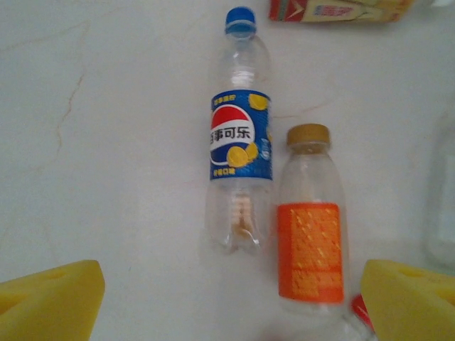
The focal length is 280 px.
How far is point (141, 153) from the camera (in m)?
0.29
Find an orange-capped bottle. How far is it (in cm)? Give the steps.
Location: (313, 257)
Edges: (278, 220), (345, 219)
Size in pixels = sqrt((345 - 278)^2 + (220 - 219)^2) = 67 px
Actual size: about 5.4 cm
Depth = focal length * actual size / size in pixels = 280 * 5.4 / 67 = 22.6 cm
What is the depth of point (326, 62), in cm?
30.1
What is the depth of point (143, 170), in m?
0.29
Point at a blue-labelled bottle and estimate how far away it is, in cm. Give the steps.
Location: (239, 209)
Edges: (210, 128), (269, 130)
Size in pixels = sqrt((269 - 210)^2 + (130 - 128)^2) = 59 px
Actual size: about 5.2 cm
Depth = focal length * actual size / size in pixels = 280 * 5.2 / 59 = 24.7 cm
